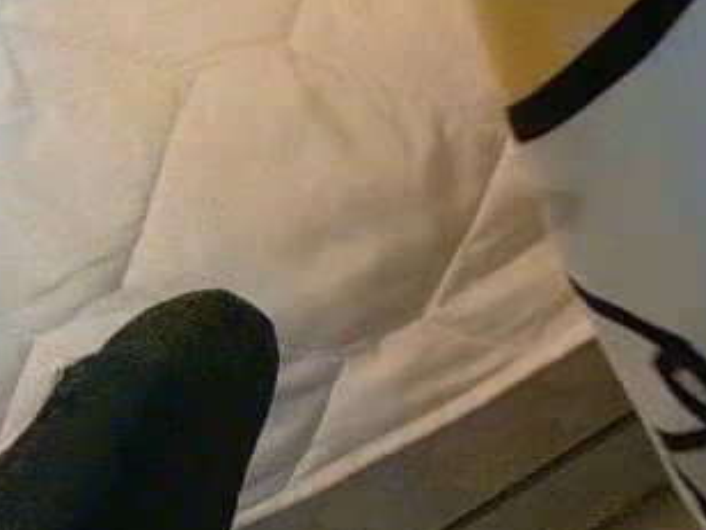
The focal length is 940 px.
Estimate how far from the lens point 72,265 is. Measure in centimeters. Roughly is fine. Spell it out.
thirty-five centimetres
Now find how far point 629,336 is from point 539,58. Measure in centimeters. Roughly is fine. Spell it out.
six centimetres
Which of point 697,395 or point 532,278 is the shorter distance from the camera?
point 697,395
Determine whether point 230,56 is located at a distance greater than 28 centimetres from the camera.
yes
Compare the depth of point 629,336 and point 539,58. Which is farther?
point 629,336
